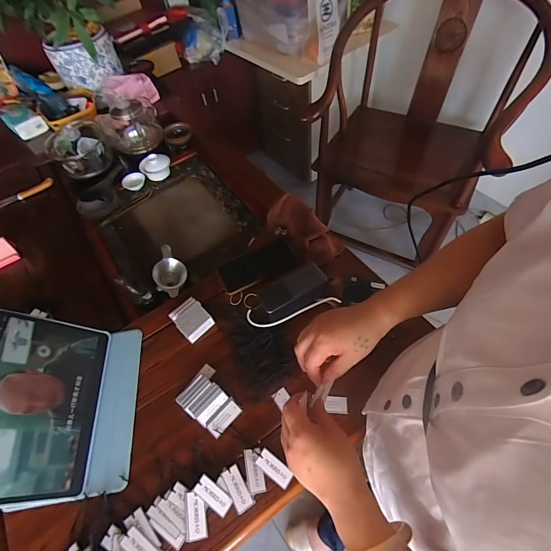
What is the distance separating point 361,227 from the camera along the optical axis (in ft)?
5.662

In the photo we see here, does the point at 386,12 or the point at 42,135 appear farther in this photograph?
the point at 386,12

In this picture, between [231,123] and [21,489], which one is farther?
[231,123]

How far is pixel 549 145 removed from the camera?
4.231 feet

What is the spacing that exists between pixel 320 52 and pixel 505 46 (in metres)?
0.658

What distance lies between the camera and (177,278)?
0.722 m

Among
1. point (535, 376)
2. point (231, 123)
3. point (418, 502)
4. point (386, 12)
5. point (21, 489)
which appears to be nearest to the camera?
point (535, 376)

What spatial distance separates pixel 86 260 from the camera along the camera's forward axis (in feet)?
3.014

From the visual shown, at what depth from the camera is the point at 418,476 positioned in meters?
0.291

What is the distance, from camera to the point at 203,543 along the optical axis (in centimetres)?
43.8

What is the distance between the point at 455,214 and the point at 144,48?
58.93 inches

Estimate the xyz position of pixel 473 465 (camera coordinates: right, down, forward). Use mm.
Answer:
(115, 110, 184)

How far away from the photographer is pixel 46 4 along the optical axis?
0.902 metres

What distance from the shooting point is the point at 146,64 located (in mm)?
1312

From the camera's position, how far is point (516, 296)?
0.205 metres

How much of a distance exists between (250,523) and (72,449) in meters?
0.300

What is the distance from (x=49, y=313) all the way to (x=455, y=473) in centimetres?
75.6

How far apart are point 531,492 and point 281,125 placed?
5.703 feet

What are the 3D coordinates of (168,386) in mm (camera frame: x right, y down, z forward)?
(-191, 197, 564)

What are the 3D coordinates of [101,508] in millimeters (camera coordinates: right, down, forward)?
(-256, 341, 466)

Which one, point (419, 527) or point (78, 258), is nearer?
point (419, 527)

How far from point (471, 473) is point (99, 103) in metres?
1.417

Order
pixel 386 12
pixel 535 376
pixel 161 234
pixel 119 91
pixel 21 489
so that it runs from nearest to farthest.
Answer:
pixel 535 376 → pixel 21 489 → pixel 161 234 → pixel 119 91 → pixel 386 12
